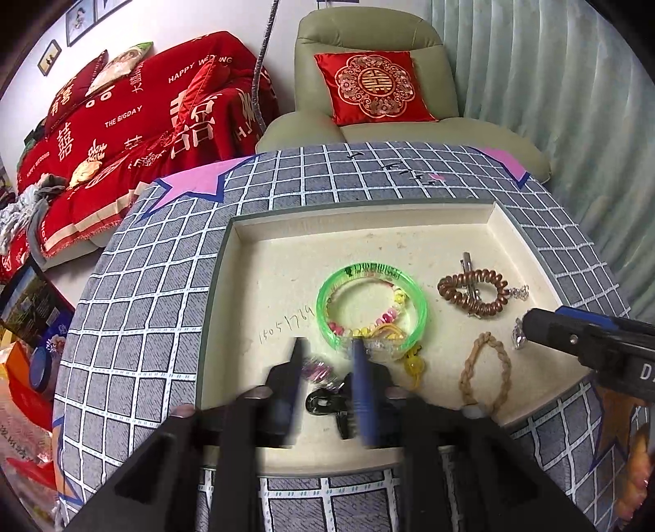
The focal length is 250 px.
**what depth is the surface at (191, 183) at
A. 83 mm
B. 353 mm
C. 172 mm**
B.

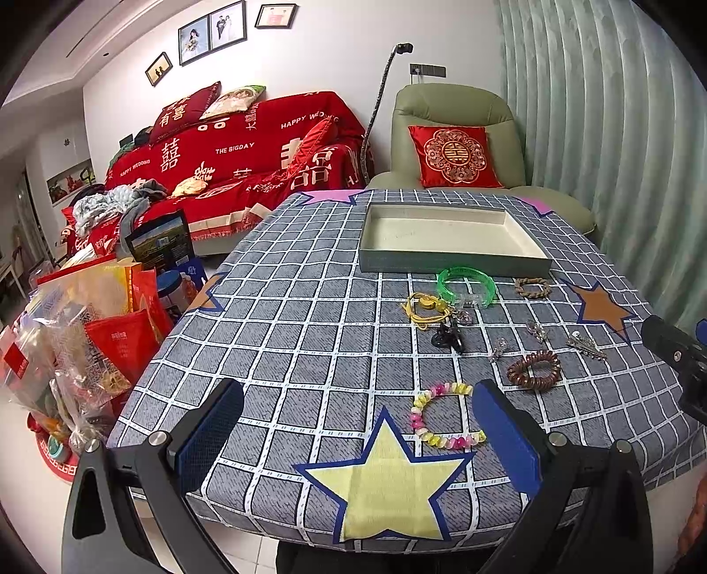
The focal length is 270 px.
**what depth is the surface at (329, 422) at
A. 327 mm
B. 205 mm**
B.

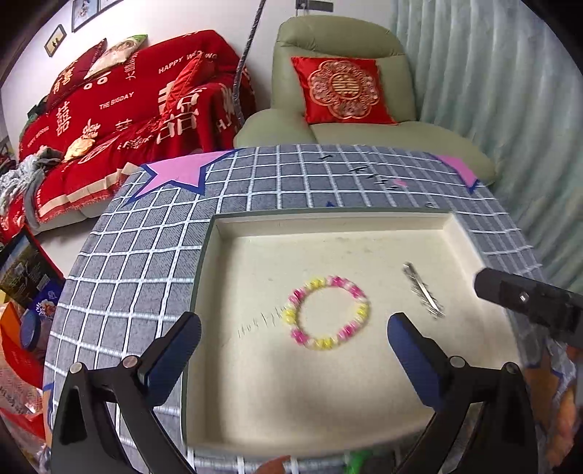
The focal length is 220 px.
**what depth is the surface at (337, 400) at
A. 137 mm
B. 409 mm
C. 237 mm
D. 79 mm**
A.

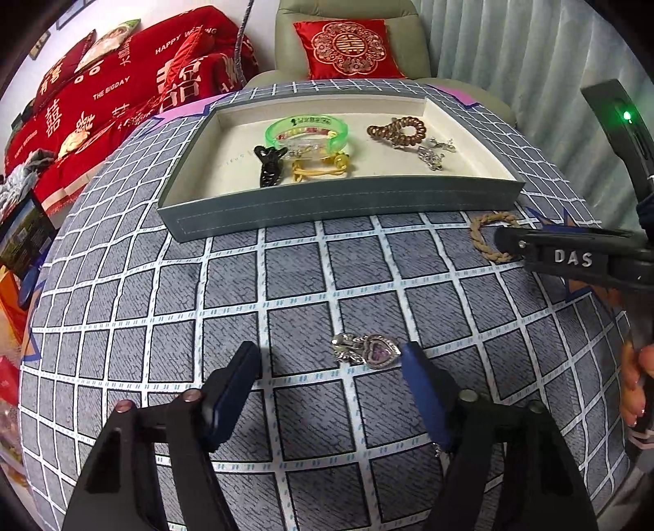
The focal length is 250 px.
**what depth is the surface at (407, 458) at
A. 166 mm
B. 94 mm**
B.

